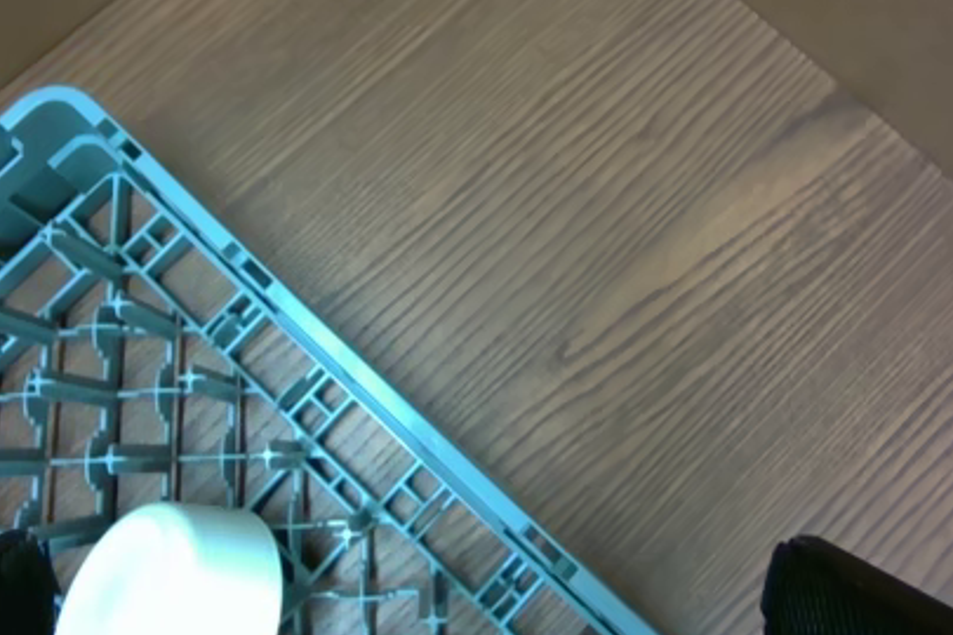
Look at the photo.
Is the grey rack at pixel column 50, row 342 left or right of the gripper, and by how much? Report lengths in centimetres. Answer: 21 cm to the left.
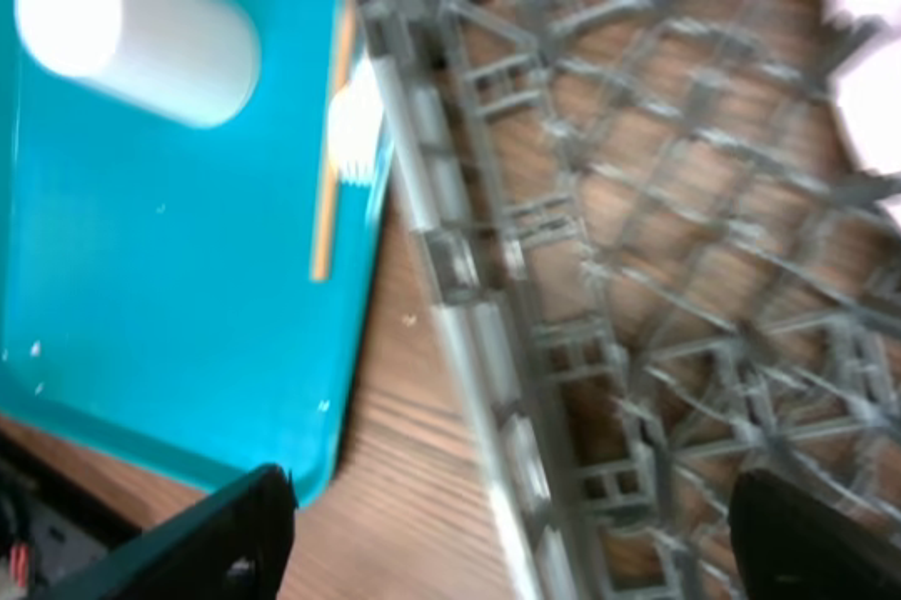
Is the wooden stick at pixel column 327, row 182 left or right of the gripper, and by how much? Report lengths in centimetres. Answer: 11 cm to the left.
